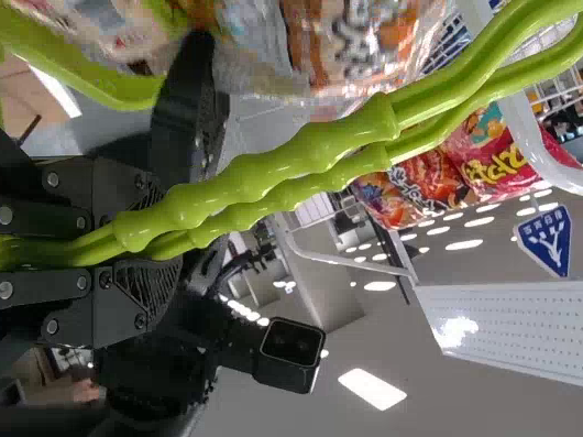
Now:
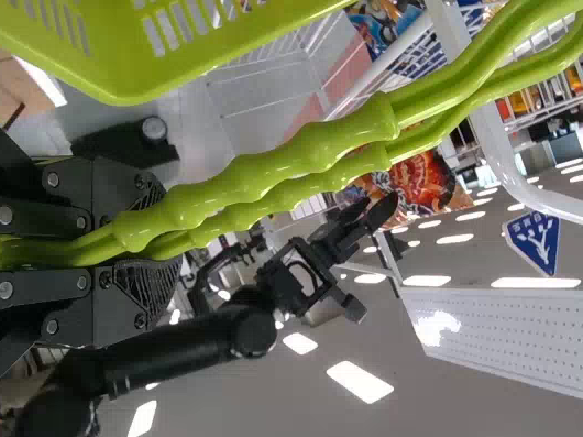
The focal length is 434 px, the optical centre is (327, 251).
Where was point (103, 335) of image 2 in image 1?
on the gripper
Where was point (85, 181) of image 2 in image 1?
on the gripper
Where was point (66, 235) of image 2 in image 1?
on the gripper
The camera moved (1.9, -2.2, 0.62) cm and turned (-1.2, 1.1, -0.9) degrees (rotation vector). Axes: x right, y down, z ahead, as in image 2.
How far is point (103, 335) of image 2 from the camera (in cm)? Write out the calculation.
Match in image 1: it moves with the camera, so can't triangulate
Depth by eye: about 15.7 cm
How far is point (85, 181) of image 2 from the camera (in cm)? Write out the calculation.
Match in image 1: it moves with the camera, so can't triangulate
Depth by eye: about 15.5 cm
